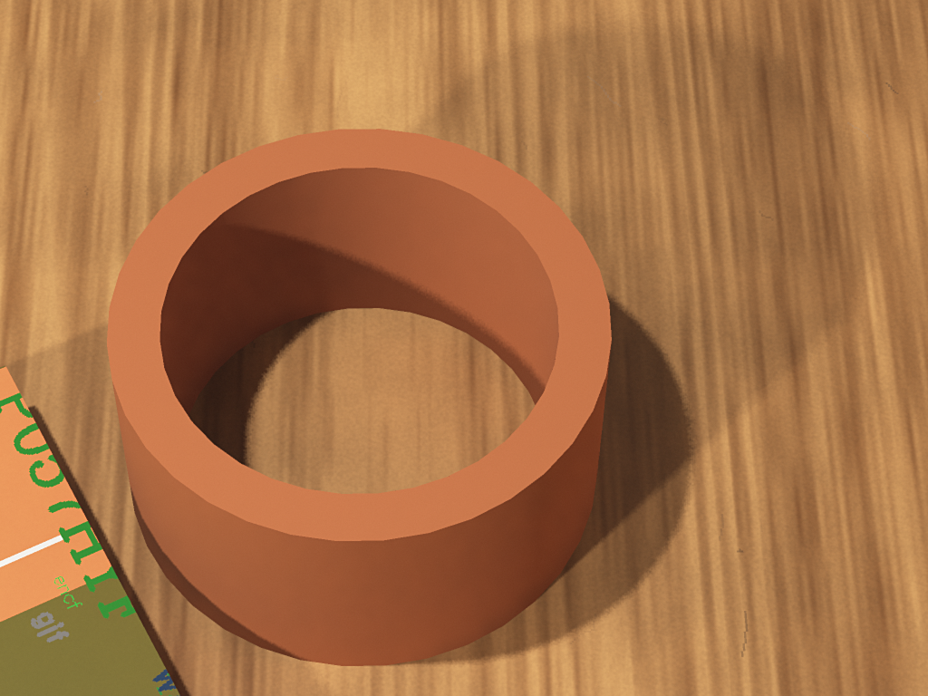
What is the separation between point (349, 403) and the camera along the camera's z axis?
1.801 ft

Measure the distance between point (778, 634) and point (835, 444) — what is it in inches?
1.85

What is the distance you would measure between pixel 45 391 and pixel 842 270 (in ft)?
0.565

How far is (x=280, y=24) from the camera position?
608 millimetres

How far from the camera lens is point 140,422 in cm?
48.8

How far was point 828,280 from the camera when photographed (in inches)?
22.40

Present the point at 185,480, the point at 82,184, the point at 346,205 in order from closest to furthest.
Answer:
the point at 185,480 < the point at 346,205 < the point at 82,184

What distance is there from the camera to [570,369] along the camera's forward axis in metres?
0.497

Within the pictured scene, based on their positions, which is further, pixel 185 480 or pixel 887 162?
pixel 887 162

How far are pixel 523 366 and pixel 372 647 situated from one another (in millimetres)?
73

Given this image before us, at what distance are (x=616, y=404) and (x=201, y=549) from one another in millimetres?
100

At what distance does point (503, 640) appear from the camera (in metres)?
0.518

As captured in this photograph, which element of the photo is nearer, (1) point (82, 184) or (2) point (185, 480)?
(2) point (185, 480)

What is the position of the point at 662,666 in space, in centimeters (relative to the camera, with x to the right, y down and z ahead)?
(3.9, 6.2, 51.5)

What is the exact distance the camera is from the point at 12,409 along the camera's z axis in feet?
1.724

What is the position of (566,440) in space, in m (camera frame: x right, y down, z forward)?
(0.019, 0.017, 0.487)

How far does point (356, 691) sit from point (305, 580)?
34 millimetres

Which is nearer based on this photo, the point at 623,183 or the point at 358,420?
the point at 358,420

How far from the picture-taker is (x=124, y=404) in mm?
491

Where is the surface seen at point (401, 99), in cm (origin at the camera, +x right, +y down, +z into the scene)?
(-1.4, -5.6, 59.6)

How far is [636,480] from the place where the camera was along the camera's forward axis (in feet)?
1.769

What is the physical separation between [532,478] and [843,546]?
0.268 feet

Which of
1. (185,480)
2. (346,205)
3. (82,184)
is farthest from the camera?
(82,184)
